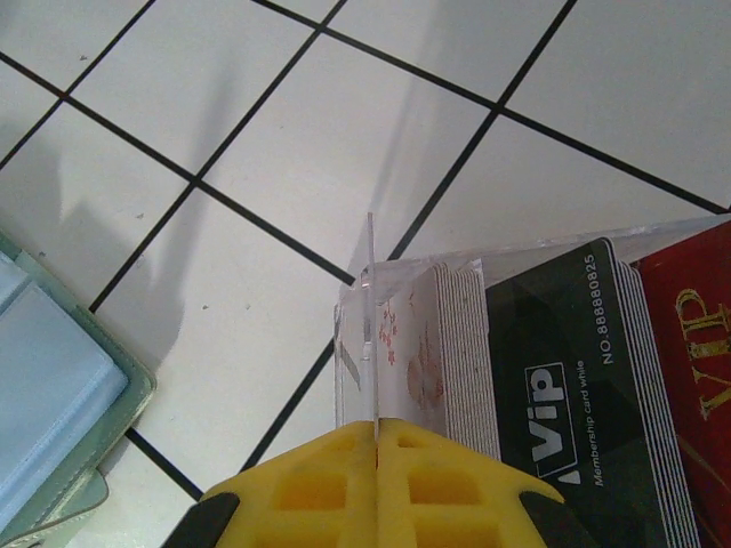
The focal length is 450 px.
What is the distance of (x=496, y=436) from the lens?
0.112 m

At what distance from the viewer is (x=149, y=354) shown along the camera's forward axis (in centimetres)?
18.8

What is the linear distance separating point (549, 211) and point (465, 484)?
0.139m

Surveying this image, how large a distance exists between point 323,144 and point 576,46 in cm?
12.2

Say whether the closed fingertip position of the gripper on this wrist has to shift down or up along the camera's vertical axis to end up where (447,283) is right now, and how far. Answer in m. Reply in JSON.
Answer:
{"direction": "up", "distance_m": 0.033}

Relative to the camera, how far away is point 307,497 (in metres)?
0.071

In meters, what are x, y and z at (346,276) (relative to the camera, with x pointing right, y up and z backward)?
(-0.008, 0.001, -0.186)

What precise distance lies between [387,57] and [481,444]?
0.181 m

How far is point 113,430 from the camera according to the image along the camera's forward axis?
17.4 cm

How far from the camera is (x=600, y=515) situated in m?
0.104

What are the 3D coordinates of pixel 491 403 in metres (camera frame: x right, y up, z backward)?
(0.032, -0.032, -0.114)

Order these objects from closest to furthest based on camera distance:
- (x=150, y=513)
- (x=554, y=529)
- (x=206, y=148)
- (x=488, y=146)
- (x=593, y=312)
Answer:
(x=554, y=529)
(x=593, y=312)
(x=150, y=513)
(x=488, y=146)
(x=206, y=148)

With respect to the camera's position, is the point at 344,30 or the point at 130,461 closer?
the point at 130,461

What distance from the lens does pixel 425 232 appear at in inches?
7.34

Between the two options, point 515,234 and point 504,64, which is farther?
point 504,64

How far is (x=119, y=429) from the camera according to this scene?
6.85 inches

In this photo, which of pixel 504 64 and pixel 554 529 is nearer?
pixel 554 529

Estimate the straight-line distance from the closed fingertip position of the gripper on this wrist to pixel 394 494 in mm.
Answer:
31

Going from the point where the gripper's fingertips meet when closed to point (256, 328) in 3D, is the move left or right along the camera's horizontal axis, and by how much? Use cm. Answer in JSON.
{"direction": "left", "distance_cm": 4.7}

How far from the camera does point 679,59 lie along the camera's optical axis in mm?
192

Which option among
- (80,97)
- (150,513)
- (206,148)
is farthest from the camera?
(80,97)

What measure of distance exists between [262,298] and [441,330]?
93 millimetres

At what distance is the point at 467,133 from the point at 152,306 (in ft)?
0.513

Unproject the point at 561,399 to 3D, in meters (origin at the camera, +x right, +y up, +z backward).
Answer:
(0.050, -0.030, -0.114)

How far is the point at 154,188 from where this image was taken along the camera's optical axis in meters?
0.212

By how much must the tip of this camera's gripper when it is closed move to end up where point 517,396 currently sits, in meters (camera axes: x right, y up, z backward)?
(0.039, 0.002, -0.029)

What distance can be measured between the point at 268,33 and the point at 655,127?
0.611ft
